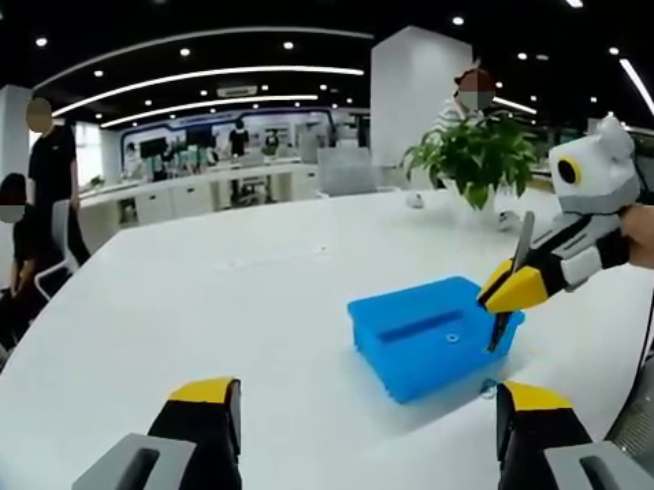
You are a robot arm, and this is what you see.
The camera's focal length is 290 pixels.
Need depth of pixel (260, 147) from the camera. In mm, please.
The distance between the lens and pixel (260, 147) is 4819 mm.

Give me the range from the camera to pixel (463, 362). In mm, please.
Pixel (463, 362) lies at roughly 240 mm from the camera.

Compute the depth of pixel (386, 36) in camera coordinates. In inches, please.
From the viewpoint of this photo, pixel (386, 36) is 116.2 in away.

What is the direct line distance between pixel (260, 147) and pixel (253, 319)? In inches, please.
Pixel (253, 319) lies at a distance from pixel (260, 147) of about 193.3 in.

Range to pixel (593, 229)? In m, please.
Relative to the camera, pixel (593, 229) sits at a depth of 0.153 m.

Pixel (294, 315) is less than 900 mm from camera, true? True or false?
true

